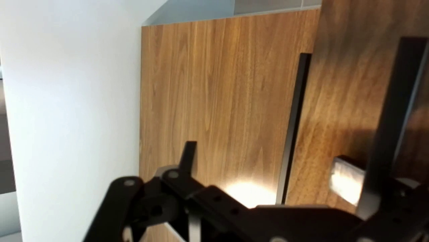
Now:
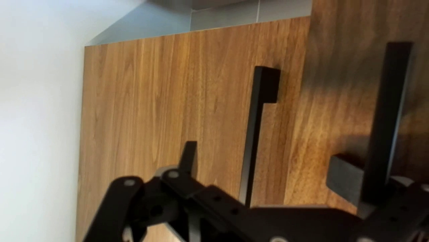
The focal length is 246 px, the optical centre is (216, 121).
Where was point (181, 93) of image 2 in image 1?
[231, 73]
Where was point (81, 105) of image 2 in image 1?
[140, 80]
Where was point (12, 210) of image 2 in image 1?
[92, 165]
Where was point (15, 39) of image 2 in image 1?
[87, 24]
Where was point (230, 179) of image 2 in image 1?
[274, 148]
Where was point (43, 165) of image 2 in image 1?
[113, 131]
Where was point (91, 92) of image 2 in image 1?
[148, 68]
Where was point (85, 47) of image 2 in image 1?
[142, 27]
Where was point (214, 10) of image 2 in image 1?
out of view
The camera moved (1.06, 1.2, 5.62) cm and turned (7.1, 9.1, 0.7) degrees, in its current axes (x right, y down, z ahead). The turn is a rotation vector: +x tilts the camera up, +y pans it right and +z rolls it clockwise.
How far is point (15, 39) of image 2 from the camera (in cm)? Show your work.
Match in image 1: (87, 24)
Lens distortion: small
With the camera's turn undone = (87, 24) rotated by (-7.1, -9.1, -0.7) degrees = (38, 52)
Parallax in x = 38 - 15 = 23 px
Pixels from centre = 38 - 216 = -178 px
Depth = (focal length * move right - pixels from centre * move ahead) / parallax = (246 * 1.06 - (-178) * 5.62) / 23 = (260.76 - (-1000.36)) / 23 = 1261.12 / 23 = 54.8 cm
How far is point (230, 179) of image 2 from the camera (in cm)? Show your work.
Match in image 1: (274, 148)
Lens distortion: small
With the camera's turn undone = (274, 148) rotated by (-7.1, -9.1, -0.7) degrees = (235, 178)
Parallax in x = 235 - 230 = 5 px, too small to triangulate
Depth ~ 30.6 cm
